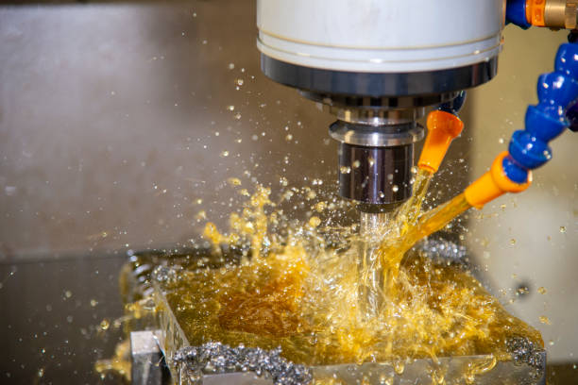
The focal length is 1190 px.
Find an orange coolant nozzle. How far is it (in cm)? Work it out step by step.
Pixel: (493, 184)
Endpoints: (466, 199), (529, 172)
Size in pixels = √((529 - 466)² + (199 - 172)²) = 69 px
Physical size ≈ 4.3 cm
Depth = focal length × physical size / size in pixels = 1190 × 4.3 / 69 = 74.2 cm
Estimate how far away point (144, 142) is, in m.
1.098
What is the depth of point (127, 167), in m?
1.099
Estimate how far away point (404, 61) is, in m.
0.693
